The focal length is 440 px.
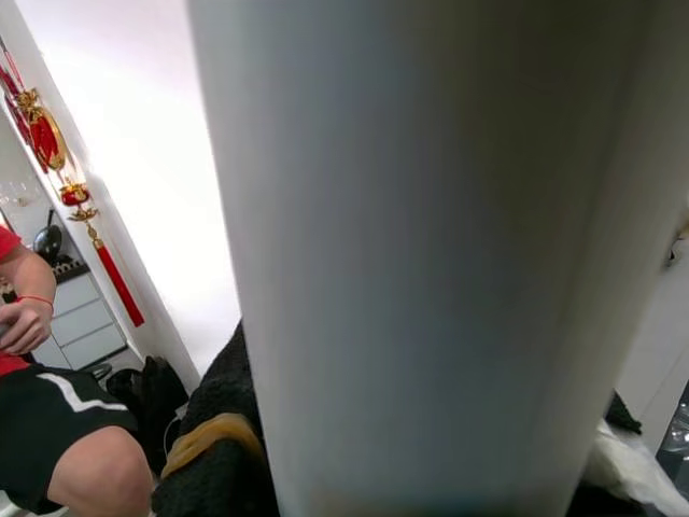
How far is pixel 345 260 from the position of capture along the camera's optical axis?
5.3cm

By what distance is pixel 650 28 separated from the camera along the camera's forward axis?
0.133 feet

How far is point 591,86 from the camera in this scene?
0.042 meters

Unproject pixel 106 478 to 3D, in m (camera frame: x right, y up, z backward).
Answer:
(-0.351, -0.335, -0.640)

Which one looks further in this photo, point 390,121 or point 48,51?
point 48,51

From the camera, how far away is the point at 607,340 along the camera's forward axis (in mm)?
57

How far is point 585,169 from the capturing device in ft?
0.149

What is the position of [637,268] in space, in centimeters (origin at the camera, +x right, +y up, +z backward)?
(3.7, -0.2, -5.4)

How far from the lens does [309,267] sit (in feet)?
0.177

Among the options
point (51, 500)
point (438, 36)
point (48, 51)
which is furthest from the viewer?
point (48, 51)

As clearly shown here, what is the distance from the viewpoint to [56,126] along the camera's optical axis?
3.436 ft

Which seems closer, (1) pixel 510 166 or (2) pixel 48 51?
(1) pixel 510 166

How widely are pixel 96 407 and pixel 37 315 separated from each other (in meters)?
0.220

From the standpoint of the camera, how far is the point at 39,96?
3.331 ft

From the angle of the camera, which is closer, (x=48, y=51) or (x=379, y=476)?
(x=379, y=476)

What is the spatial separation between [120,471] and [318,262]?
75.9cm

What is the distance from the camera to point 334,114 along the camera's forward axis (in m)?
0.048

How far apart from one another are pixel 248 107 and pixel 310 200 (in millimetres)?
13

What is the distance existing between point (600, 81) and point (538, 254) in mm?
18

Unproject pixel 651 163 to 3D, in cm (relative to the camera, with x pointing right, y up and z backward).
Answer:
(3.3, 0.9, -4.6)

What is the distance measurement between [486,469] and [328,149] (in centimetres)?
4.7

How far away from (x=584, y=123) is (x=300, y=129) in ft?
0.097

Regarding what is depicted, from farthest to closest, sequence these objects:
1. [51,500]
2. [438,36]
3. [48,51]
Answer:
[48,51], [51,500], [438,36]
